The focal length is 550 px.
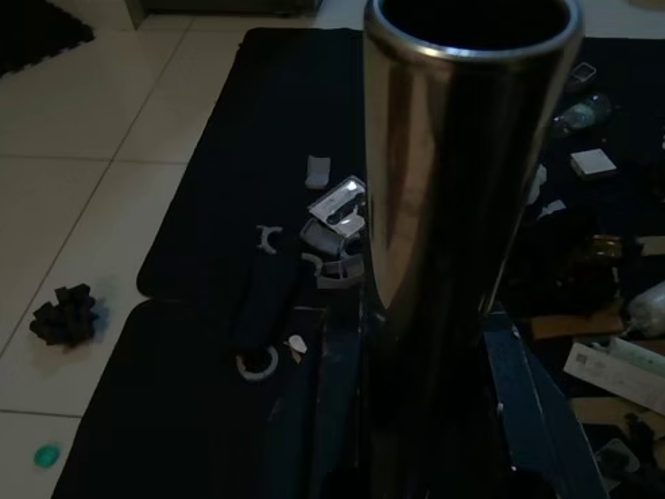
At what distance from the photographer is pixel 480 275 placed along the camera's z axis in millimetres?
64

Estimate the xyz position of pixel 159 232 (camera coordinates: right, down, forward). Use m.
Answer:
(-0.307, -0.031, 1.003)

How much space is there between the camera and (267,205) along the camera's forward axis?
40.11 inches

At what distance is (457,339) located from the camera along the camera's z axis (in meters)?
0.07

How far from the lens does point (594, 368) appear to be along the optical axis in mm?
735

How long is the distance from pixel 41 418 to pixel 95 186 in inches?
18.12

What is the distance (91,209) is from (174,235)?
19.0cm

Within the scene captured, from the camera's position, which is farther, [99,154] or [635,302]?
[99,154]

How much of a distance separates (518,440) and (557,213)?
2.608 ft

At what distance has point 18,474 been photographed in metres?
0.77

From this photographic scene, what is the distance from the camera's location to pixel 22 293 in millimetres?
953

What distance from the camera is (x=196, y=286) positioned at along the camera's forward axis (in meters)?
0.92

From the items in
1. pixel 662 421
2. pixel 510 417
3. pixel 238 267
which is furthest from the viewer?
pixel 238 267

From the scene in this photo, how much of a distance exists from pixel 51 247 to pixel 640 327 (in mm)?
984

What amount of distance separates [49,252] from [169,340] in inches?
12.43

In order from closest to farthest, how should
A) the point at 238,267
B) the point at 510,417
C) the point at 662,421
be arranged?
1. the point at 510,417
2. the point at 662,421
3. the point at 238,267

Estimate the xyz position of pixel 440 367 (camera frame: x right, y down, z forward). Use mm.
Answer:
(15, 16, 74)

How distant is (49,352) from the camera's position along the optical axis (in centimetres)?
88.0

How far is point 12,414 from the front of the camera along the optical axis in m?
0.82

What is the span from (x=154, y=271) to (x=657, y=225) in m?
0.87

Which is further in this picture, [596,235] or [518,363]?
[596,235]

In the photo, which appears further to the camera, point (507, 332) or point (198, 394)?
point (198, 394)

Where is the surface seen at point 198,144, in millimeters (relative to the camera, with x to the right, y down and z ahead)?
(-274, -217, 1144)
